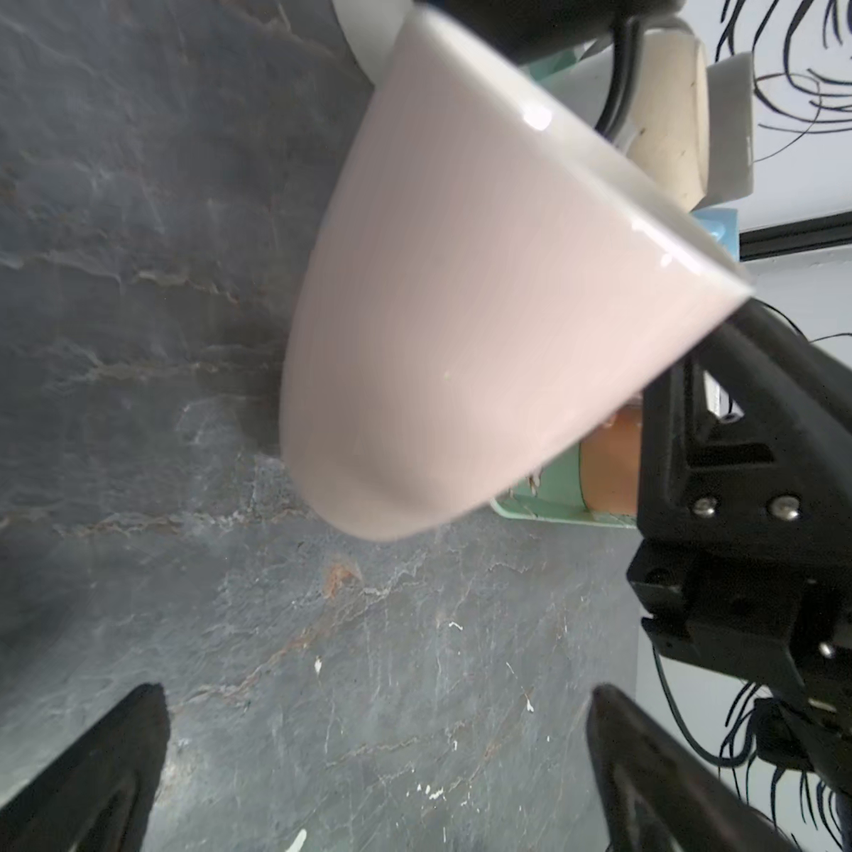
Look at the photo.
<question>sideways move needed to align with the mug at x=475, y=317? Tell me briefly.</question>
<answer>Just about 18 millimetres right.</answer>
<question>Say the depth of the mug at x=475, y=317. Tell me briefly.</question>
<answer>Roughly 81 millimetres from the viewpoint.</answer>
<question>Homework: in the wrist camera image, how far above or below the gripper axis is the mug at x=475, y=317? Answer in a sentence.</question>
<answer>It's 68 millimetres up.</answer>
